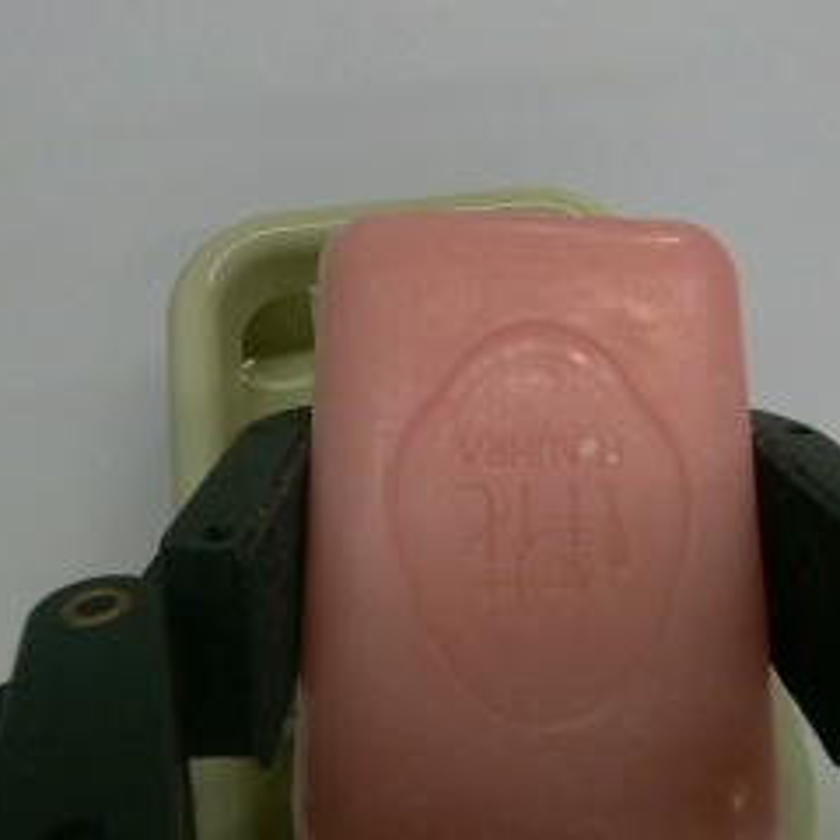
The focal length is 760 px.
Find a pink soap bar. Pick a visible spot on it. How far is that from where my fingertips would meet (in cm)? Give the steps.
Where the fingertips would meet: at (506, 470), depth ≈ 11.4 cm
Pink soap bar: at (537, 691), depth ≈ 7.2 cm
Ahead = object depth − fingertip depth = 7.2 − 11.4 = -4.2 cm
Right of the fingertips ≈ -0.1 cm
Down from the fingertips ≈ 1.8 cm
Total distance = √(ahead² + right² + down²) = √((-4.2)² + (-0.1)² + 1.8²) = 4.6 cm
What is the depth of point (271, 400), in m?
0.140
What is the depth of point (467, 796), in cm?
7.0
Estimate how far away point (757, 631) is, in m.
0.078
